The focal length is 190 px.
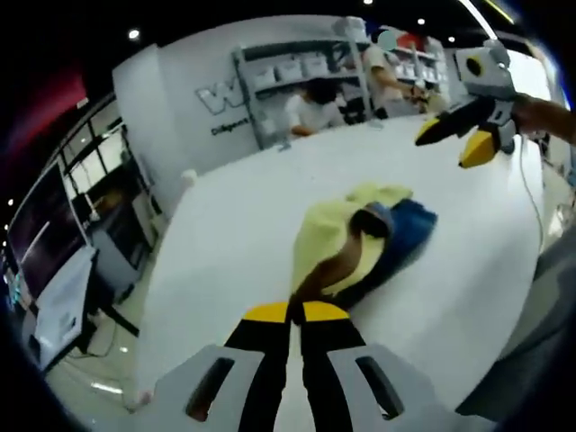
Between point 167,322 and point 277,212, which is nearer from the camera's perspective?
point 167,322

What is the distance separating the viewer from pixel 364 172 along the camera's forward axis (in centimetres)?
50.6

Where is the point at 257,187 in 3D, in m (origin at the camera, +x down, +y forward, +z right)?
(-0.091, 0.594, -0.108)

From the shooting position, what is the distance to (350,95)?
8.351 feet

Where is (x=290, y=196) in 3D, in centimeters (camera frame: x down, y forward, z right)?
(-5.1, 49.0, -0.4)

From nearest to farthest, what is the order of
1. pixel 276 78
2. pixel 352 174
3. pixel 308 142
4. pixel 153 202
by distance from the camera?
pixel 352 174
pixel 308 142
pixel 276 78
pixel 153 202

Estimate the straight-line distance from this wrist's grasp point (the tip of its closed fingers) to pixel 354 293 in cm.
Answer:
13.9

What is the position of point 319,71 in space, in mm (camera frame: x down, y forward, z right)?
(-1754, 1819, 339)

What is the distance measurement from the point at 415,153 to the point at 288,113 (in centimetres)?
106.5

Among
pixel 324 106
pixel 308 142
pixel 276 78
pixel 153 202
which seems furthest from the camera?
pixel 153 202

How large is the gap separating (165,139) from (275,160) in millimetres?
1991

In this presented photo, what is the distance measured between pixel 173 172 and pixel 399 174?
8.202 ft

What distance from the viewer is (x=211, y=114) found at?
2167 millimetres

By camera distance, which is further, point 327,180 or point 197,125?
point 197,125

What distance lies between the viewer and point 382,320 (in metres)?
0.181

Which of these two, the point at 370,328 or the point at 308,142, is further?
the point at 308,142

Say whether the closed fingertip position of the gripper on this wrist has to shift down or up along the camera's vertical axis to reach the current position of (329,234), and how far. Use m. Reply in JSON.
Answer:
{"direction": "up", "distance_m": 0.036}

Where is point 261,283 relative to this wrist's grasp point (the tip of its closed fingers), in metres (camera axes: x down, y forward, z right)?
(0.052, 0.155, -0.044)

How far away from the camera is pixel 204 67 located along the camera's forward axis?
5.903 feet

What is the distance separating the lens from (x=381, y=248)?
6.96 inches

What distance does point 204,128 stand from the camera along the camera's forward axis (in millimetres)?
2208

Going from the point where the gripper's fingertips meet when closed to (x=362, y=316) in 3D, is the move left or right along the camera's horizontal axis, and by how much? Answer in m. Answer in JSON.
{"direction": "right", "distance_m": 0.086}

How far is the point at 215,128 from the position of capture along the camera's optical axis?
2.270 meters

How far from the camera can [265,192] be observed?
1.814 feet

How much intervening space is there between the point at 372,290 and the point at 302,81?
2347mm

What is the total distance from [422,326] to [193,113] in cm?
283.4

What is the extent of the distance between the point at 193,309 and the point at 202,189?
2.038 ft
